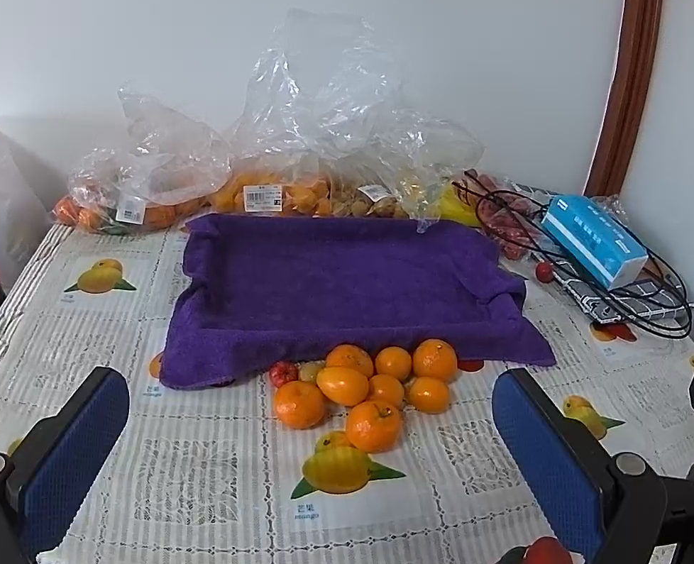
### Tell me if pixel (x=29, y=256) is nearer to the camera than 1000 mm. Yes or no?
yes

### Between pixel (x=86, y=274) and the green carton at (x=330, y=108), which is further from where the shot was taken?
not in the image

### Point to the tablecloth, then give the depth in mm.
(x=206, y=463), 303 mm

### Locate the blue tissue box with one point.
(x=592, y=248)

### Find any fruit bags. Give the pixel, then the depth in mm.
(x=263, y=196), 585 mm

